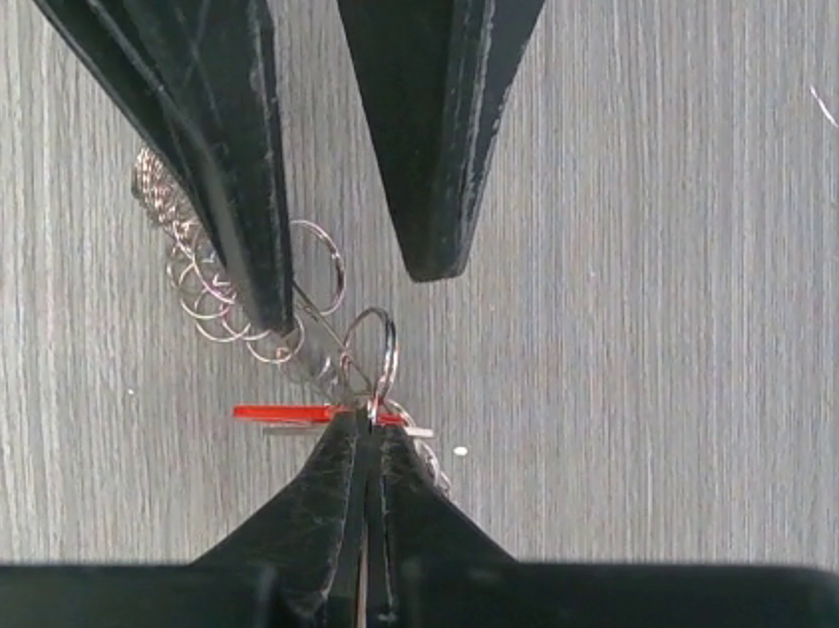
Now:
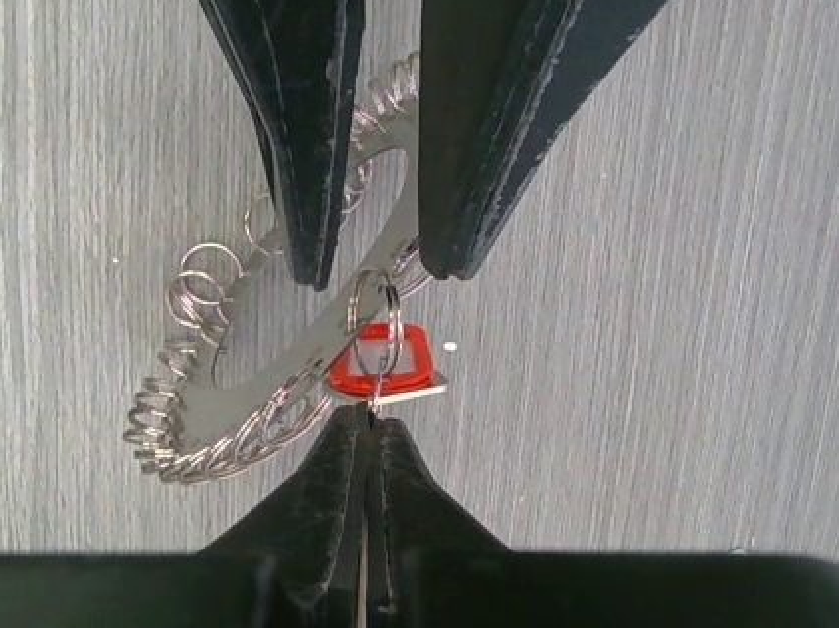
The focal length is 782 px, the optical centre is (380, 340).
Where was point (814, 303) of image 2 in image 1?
[823, 379]
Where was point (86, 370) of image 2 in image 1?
[106, 500]
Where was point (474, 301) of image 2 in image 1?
[479, 404]
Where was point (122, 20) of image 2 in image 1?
[128, 174]
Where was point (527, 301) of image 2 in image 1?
[532, 400]
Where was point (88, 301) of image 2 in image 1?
[106, 432]
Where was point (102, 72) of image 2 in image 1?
[112, 220]
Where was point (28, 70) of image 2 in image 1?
[46, 224]
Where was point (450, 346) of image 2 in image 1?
[460, 451]
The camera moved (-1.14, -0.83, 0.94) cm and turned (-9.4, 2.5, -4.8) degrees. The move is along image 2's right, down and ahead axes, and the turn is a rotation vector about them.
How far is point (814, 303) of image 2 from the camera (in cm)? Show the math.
Match in image 1: (823, 379)
Lens distortion: small
Without the rotation = (823, 379) rotated by (9.4, -2.5, 4.8) degrees = (780, 286)
Shift in x = 780 - 814 = -34 px
Pixels from centre = 780 - 380 = 400 px
Depth = (focal length × move right - pixels from centre × move ahead) / shift = (782 × (-1.14) - 400 × 0.94) / (-34) = (-891.48 - 376) / (-34) = -1267.48 / (-34) = 37.3 cm
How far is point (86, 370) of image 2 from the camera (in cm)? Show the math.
Match in image 1: (106, 500)
Lens distortion: small
Without the rotation = (106, 500) rotated by (9.4, -2.5, 4.8) degrees = (65, 346)
Shift in y = 346 - 370 = -24 px
Pixels from centre = 346 - 340 = 6 px
Depth = (focal length × move down - pixels from centre × move ahead) / shift = (782 × (-0.83) - 6 × 0.94) / (-24) = (-649.06 - 5.64) / (-24) = -654.7 / (-24) = 27.3 cm
